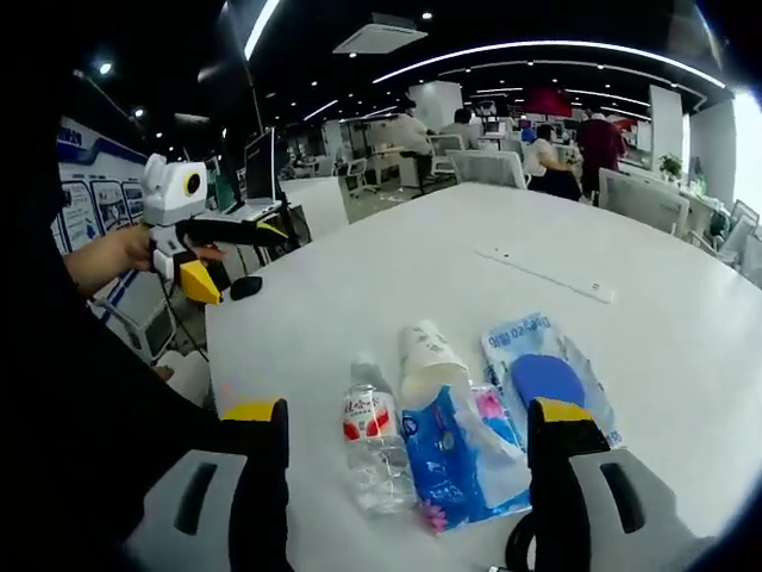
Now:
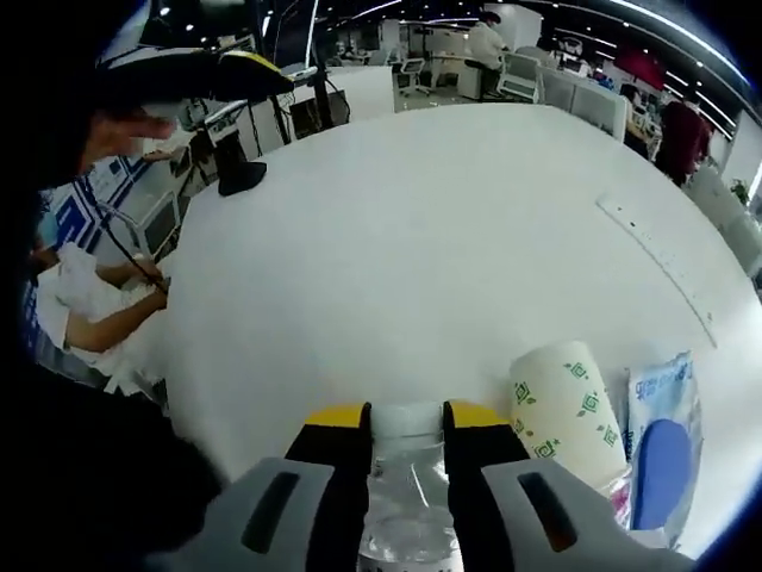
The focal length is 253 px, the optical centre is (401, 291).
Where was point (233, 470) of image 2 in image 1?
hidden
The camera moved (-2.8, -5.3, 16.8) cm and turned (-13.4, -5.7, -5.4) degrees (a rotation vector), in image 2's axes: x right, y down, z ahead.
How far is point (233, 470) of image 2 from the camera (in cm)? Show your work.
In image 1: hidden, so can't triangulate
Estimated depth ≈ 12.9 cm
